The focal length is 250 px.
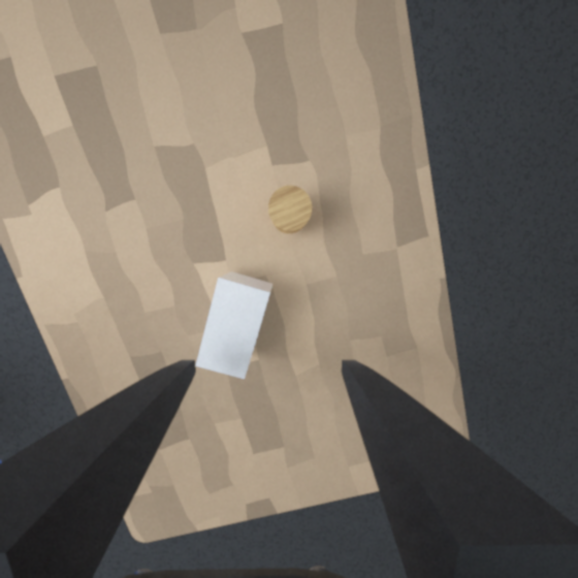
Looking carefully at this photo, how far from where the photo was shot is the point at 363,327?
0.756 feet

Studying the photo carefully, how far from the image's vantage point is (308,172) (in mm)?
207

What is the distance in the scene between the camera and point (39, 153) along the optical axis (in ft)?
0.662

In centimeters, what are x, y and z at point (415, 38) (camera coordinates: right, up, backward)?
(9.8, 19.4, -19.1)

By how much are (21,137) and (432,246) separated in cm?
35.5

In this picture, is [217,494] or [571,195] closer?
[571,195]

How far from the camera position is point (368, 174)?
20.7 centimetres

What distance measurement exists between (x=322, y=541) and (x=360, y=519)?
0.163 ft

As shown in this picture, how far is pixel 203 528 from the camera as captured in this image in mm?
267

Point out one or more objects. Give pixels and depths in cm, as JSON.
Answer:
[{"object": "block", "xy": [233, 324], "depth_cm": 18.3}, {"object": "cylinder", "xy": [289, 209], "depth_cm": 17.0}]

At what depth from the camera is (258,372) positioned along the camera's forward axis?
23.7 centimetres

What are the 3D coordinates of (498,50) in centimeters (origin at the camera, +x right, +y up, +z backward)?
(16.4, 18.7, -19.3)

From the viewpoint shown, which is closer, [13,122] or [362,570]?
[13,122]

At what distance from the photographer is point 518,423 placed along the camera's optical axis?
0.250 m

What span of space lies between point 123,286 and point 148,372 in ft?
0.276

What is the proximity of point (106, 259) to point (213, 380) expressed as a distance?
0.145 m

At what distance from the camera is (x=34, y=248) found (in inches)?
8.46
